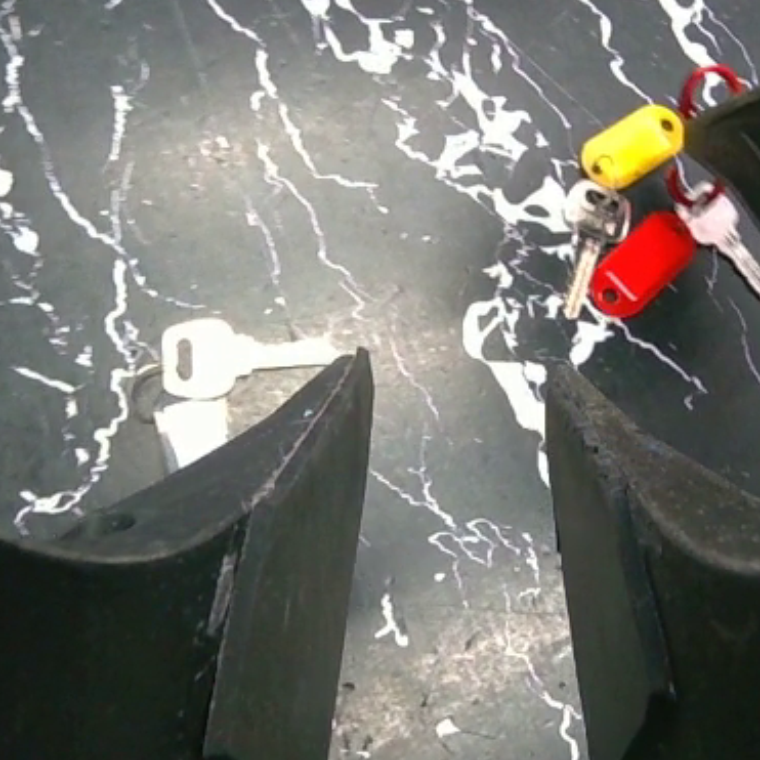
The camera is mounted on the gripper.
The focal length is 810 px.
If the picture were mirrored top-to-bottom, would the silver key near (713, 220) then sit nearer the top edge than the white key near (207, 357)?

No

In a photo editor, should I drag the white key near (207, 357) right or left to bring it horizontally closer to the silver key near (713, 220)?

Right

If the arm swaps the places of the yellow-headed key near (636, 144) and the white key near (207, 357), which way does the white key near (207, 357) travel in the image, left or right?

Right

